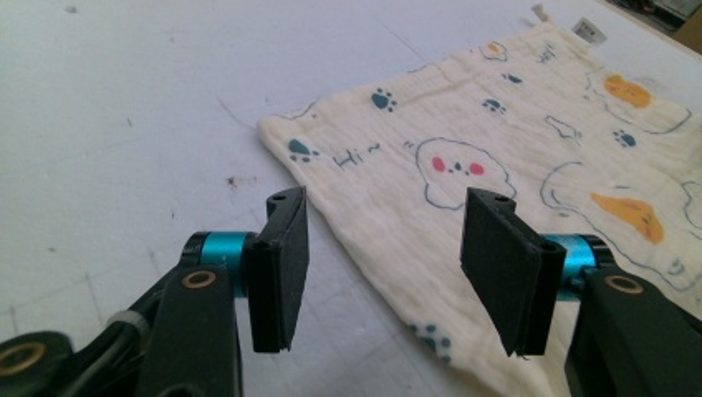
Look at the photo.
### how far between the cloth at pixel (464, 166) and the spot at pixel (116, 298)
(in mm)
~167 mm

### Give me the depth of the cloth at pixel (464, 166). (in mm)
~195 mm

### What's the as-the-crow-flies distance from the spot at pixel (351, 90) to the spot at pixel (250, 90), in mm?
~59 mm

